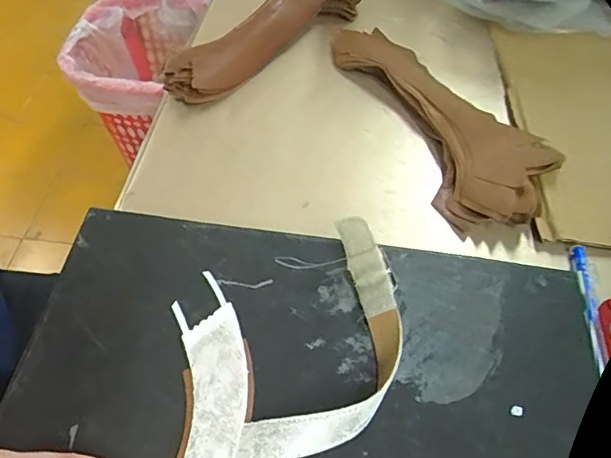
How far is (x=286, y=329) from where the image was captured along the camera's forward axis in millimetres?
277

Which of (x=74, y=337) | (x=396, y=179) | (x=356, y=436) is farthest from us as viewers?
(x=396, y=179)

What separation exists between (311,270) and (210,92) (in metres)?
0.190

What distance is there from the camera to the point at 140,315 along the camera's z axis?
0.928 ft

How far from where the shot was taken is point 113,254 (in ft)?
0.997

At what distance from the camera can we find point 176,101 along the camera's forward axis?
412 millimetres

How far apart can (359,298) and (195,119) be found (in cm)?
20.7

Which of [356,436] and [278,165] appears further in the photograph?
[278,165]

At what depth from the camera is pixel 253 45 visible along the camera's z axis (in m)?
0.432

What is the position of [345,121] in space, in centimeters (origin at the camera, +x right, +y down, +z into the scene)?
(3.2, -8.5, 40.1)

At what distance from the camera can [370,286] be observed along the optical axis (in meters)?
0.278

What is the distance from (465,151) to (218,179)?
0.178 meters

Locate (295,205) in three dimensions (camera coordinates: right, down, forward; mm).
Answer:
(-7, -16, 353)

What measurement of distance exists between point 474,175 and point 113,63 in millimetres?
931

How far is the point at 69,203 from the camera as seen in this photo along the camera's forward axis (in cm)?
126.3

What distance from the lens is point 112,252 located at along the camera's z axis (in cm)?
30.5

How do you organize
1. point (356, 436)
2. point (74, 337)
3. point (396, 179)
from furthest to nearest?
point (396, 179) → point (74, 337) → point (356, 436)

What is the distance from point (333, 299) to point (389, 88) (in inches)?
8.12

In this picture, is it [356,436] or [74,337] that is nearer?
[356,436]

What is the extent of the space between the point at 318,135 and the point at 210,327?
182 mm

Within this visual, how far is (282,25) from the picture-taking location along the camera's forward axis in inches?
17.36

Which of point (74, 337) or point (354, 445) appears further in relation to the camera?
point (74, 337)

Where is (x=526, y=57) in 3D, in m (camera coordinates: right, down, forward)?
(0.185, -0.144, 0.424)
